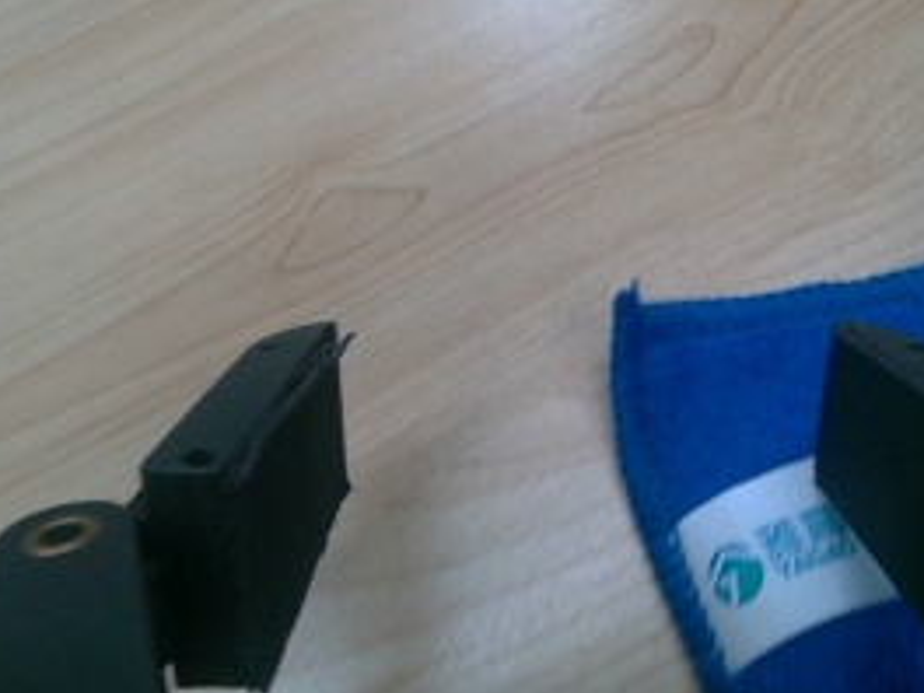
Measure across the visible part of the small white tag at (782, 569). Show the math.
True size ≈ 2.0 cm
Edge pixels: (742, 483), (810, 629)
Size in the image = √((810 - 742)² + (629 - 483)²) = 161 px
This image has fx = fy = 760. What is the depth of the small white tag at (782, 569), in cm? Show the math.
Distance = focal length · true size / size in the image = 760 · 2.0 / 161 = 9.4 cm
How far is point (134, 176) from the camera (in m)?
0.154
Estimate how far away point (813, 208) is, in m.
0.140
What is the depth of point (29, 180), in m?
0.156
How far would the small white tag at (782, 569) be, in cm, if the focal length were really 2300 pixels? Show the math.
Distance = focal length · true size / size in the image = 2300 · 2.0 / 161 = 28.6 cm
